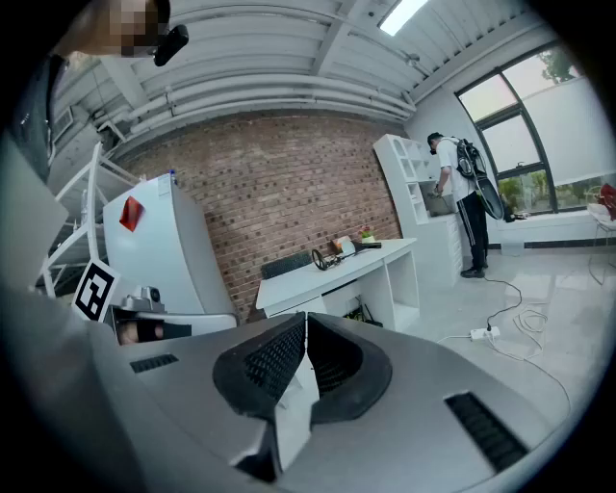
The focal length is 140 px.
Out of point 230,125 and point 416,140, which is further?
point 416,140

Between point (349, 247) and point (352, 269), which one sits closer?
point (352, 269)

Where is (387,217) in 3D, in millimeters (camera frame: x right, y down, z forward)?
(1011, -336, 1709)

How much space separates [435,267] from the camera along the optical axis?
1.36 metres

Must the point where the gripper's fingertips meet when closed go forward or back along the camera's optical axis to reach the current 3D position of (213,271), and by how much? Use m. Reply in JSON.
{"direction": "forward", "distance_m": 0.773}

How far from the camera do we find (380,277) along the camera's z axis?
1.01 meters

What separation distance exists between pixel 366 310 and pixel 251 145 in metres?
1.98

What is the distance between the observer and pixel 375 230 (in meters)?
1.64

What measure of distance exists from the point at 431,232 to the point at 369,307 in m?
1.08

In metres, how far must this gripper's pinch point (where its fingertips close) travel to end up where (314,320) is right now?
0.02

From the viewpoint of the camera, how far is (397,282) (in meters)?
1.24

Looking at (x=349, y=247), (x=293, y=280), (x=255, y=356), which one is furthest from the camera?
(x=349, y=247)

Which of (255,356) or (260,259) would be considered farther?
(260,259)

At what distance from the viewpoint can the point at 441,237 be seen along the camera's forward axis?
4.046 ft

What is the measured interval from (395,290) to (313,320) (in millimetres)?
1533

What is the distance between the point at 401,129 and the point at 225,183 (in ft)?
10.04

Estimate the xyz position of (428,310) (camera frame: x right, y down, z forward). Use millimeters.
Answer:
(1149, 641, 1078)

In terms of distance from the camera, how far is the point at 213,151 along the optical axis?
1.11 meters

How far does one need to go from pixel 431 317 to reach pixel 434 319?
0.04m

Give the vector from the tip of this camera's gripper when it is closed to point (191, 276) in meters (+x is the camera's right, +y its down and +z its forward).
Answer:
(-0.490, 0.089, 0.404)

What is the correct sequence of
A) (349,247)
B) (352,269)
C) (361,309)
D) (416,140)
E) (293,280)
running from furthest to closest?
(416,140) → (361,309) → (349,247) → (293,280) → (352,269)

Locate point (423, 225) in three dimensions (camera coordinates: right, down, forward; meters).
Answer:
(1.316, -0.200, 1.392)

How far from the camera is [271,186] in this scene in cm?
128.5

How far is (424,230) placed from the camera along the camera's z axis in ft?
4.57

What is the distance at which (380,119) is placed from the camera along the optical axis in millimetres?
1833

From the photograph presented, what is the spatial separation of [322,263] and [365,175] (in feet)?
4.37

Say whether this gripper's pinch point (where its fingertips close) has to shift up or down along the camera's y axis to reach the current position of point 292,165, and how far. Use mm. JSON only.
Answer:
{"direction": "up", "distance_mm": 839}
